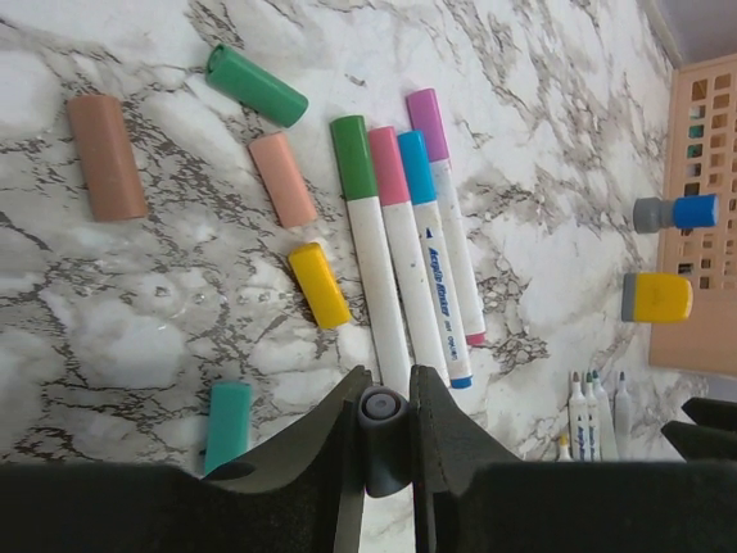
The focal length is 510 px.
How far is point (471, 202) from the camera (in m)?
0.261
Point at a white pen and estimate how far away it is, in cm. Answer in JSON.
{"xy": [412, 146], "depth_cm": 21.0}
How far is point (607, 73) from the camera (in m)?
0.396
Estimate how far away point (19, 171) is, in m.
0.119
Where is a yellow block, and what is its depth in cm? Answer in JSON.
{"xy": [315, 276], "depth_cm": 17.7}
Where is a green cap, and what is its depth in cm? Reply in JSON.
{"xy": [357, 178], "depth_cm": 19.0}
